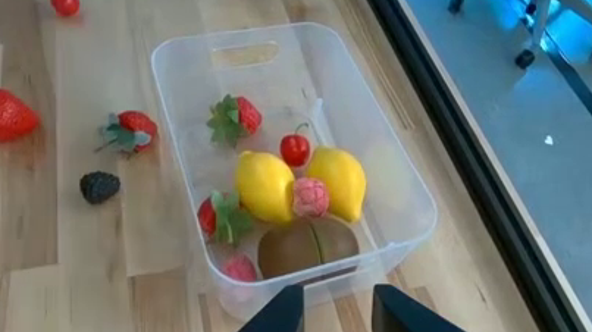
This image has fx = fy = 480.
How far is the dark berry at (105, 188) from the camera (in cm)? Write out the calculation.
True size ≈ 2.6 cm
Edges: (80, 188), (119, 188)
Size in the image = 119 − 80 = 39 px
Distance = focal length × true size / size in the image = 480 × 2.6 / 39 = 32.0 cm
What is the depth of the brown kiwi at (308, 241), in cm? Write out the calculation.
True size ≈ 6.4 cm
Edges: (258, 256), (351, 230)
Size in the image = √((351 − 258)² + (256 − 230)²) = 97 px
Distance = focal length × true size / size in the image = 480 × 6.4 / 97 = 31.7 cm
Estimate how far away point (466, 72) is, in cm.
177.3
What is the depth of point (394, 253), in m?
0.29
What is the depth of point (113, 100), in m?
0.40
